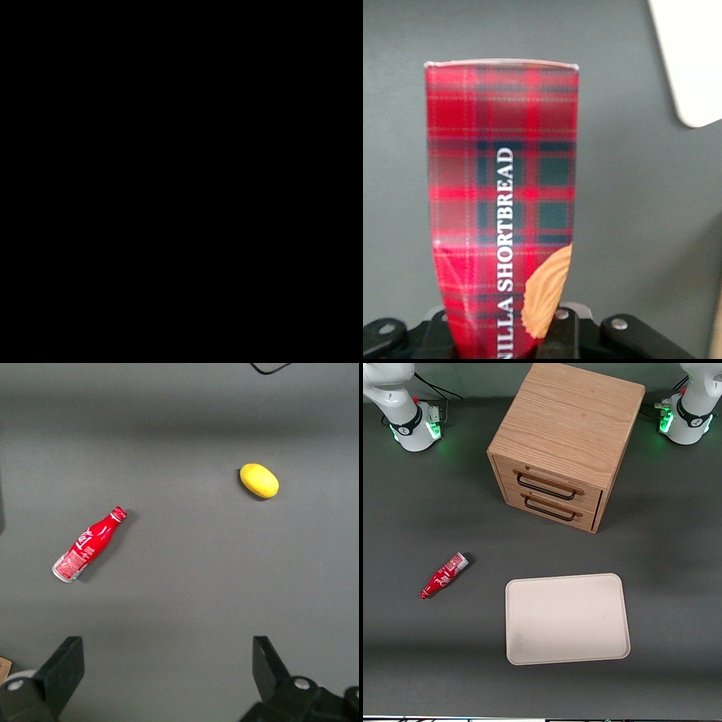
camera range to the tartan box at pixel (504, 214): 8.8cm
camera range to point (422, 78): 43.2cm
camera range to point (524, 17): 44.0cm
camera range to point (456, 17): 42.4cm
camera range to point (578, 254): 52.7cm
